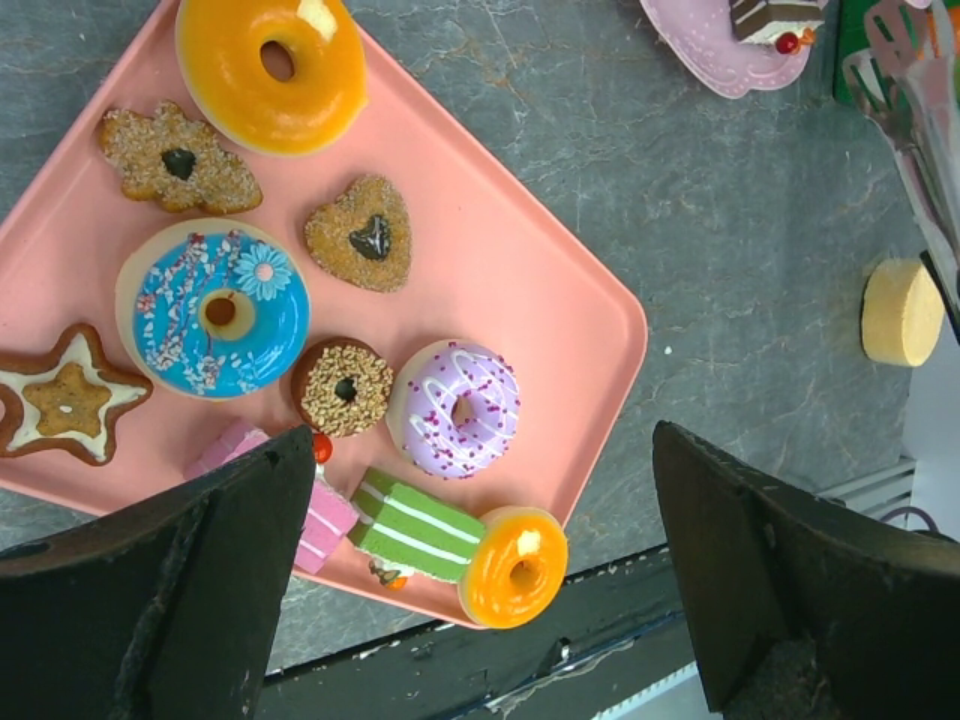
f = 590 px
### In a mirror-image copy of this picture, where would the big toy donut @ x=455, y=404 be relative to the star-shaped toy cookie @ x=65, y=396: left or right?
Left

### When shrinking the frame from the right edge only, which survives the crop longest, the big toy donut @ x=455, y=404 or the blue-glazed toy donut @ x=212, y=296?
The blue-glazed toy donut

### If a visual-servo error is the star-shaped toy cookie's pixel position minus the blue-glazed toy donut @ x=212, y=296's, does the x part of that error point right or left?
Left

